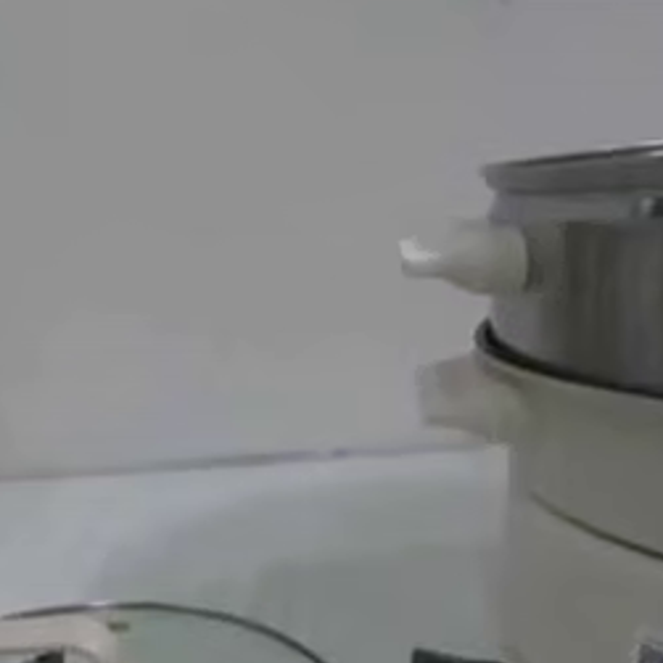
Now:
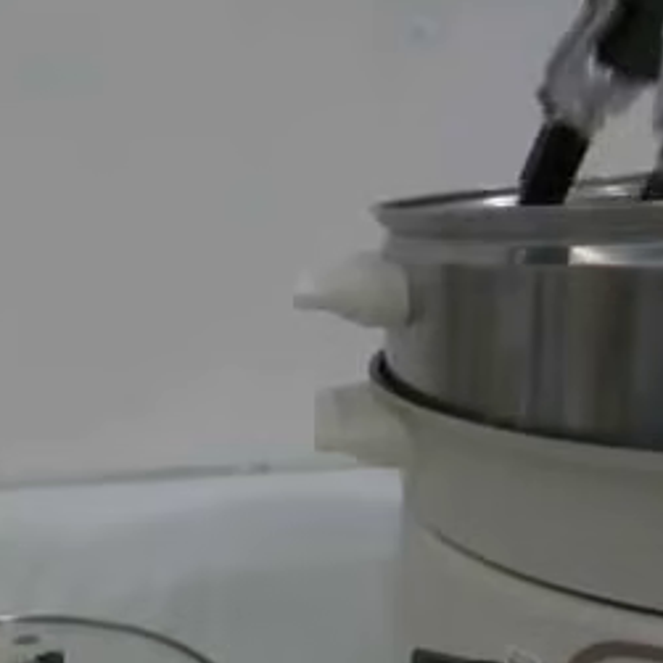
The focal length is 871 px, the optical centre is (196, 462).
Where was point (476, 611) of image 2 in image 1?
[600, 592]
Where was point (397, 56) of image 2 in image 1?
[482, 16]
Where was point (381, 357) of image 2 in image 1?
[488, 327]
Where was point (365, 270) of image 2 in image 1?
[480, 234]
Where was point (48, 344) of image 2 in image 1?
[122, 327]
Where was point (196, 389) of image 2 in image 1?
[273, 370]
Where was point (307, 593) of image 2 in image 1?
[399, 576]
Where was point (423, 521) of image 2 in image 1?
[537, 498]
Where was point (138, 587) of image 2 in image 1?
[222, 571]
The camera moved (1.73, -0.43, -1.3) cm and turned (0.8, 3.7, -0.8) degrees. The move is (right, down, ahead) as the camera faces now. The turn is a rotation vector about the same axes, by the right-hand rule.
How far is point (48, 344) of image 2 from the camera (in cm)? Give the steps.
Match in image 1: (122, 327)
Lens distortion: small
With the camera's turn undone = (122, 327) rotated by (-0.8, -3.7, 0.8) degrees = (67, 337)
Parallax in x = 67 − 48 = 19 px
Pixels from centre = 67 − 196 = -129 px
Depth = (focal length × move right − pixels from centre × move ahead) ÷ parallax = (871 × 1.73 − (-129) × (-1.3)) ÷ 19 = (1506.83 − 167.7) ÷ 19 = 1339.13 ÷ 19 = 70.5 cm
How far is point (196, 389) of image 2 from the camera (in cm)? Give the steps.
Match in image 1: (273, 370)
Lens distortion: small
With the camera's turn undone = (273, 370) rotated by (-0.8, -3.7, 0.8) degrees = (218, 383)
Parallax in x = 218 − 196 = 22 px
Pixels from centre = 218 − 196 = 22 px
Depth = (focal length × move right − pixels from centre × move ahead) ÷ parallax = (871 × 1.73 − 22 × (-1.3)) ÷ 22 = (1506.83 − (-28.6)) ÷ 22 = 1535.43 ÷ 22 = 69.8 cm
